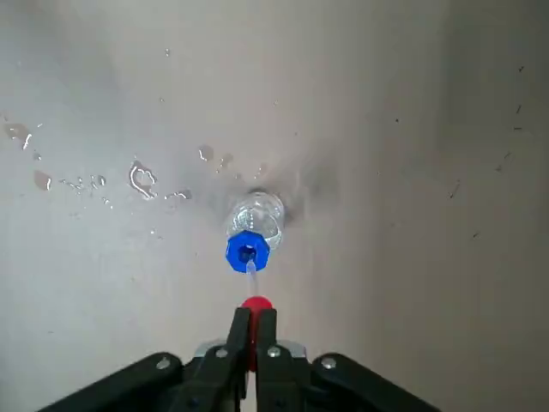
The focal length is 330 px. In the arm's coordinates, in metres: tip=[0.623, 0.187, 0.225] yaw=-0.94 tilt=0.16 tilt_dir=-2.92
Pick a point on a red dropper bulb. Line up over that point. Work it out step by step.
Red dropper bulb: pixel (254, 303)
Where the gripper would land: (277, 221)
Gap right in the picture ≈ -0.001 m
Gap up in the picture ≈ 0.008 m (measured parallel to the ground, though from here the point appears below the landing spot)
Picture right, in the arm's axes = (cos(yaw), sin(yaw)) = (cos(-0.94), sin(-0.94)) = (0.590, -0.808)
Picture up, in the arm's axes = (-sin(yaw), cos(yaw)) = (0.808, 0.590)
Move = gap right · picture right + gap up · picture up = -0.001 · (0.590, -0.808) + 0.008 · (0.808, 0.590) = (0.006, 0.006) m
Goal = tip + move = (0.623, 0.187) + (0.006, 0.006) = (0.629, 0.193) m
Distance to move = √(0.006² + 0.006²) = 0.008 m
Lined up already (within 0.02 m)? 0.008 < 0.02, so yes
